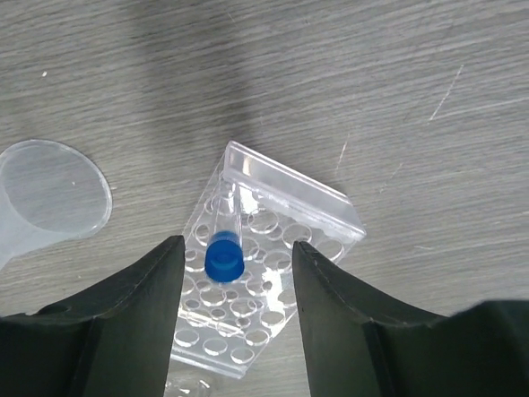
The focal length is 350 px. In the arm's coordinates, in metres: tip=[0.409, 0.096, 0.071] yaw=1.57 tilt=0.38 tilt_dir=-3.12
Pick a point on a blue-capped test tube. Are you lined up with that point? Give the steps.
Blue-capped test tube: at (225, 257)
Going straight down, the gripper lands at: (238, 224)
Gap right in the picture ≈ -0.003 m
Gap up in the picture ≈ 0.021 m (as if seen from straight overhead; perspective puts the point's pixel below the landing spot)
Picture right, in the arm's axes = (cos(yaw), sin(yaw)) = (cos(1.57), sin(1.57)) = (0.001, 1.000)
Picture up, in the arm's axes = (-sin(yaw), cos(yaw)) = (-1.000, 0.001)
Move = gap right × picture right + gap up × picture up = -0.003 × (0.001, 1.000) + 0.021 × (-1.000, 0.001) = (-0.021, -0.003) m
Target = tip + move = (0.409, 0.096) + (-0.021, -0.003) = (0.388, 0.093) m
Length of the move = √((-0.021)² + (-0.003)²) = 0.021 m
Lined up (within 0.02 m)? 0.021 ≥ 0.02, so no
